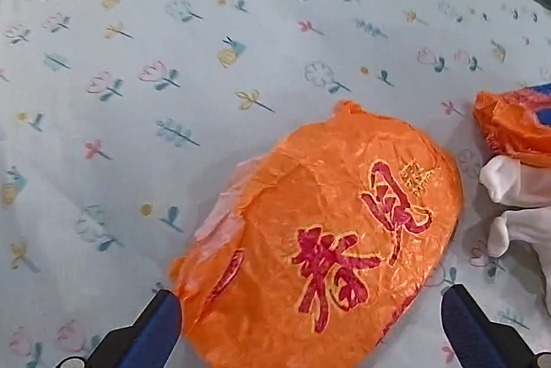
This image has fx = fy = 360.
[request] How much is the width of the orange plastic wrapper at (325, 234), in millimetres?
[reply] 85 millimetres or so.
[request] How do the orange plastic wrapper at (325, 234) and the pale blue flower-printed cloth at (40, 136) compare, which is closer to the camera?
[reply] The nearer one is the orange plastic wrapper.
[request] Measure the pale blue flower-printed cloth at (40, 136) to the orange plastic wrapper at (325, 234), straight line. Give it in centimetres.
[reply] My estimate is 15.2 centimetres.
